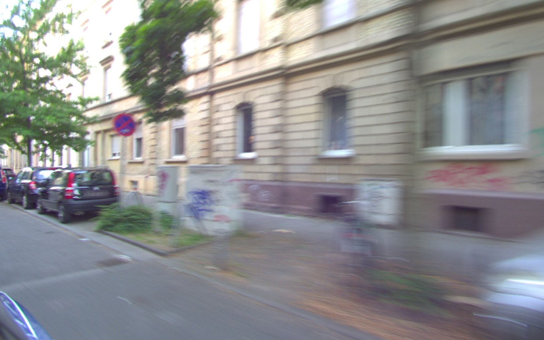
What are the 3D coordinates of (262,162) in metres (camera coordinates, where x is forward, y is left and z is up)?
(9.73, 0.32, 0.25)

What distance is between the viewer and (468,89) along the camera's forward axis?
679 centimetres

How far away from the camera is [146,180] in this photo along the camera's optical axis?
14292mm

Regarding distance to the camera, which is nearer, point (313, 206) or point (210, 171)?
point (210, 171)

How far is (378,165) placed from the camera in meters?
7.51

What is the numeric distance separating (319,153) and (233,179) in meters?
2.92

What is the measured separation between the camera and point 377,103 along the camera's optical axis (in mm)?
7499

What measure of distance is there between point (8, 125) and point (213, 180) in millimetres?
16182

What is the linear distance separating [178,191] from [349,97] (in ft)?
17.8

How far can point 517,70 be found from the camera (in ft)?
20.6

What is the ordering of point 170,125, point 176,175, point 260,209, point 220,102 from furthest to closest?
point 170,125 > point 220,102 > point 260,209 > point 176,175

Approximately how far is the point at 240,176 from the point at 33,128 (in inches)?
520

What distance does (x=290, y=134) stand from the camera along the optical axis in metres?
9.19

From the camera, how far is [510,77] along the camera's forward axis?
20.7ft

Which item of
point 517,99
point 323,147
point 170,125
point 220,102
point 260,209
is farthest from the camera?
point 170,125

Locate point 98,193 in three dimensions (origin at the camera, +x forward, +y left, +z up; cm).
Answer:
(853, 497, -66)

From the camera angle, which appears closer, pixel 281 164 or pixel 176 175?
pixel 176 175

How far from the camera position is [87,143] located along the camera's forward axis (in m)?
16.4

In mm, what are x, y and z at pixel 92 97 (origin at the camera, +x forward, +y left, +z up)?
(17833, 10802, 4258)

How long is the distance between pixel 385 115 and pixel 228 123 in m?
5.45

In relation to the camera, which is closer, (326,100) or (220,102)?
(326,100)

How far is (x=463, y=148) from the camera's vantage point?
20.8ft

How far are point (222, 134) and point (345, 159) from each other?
4.84m
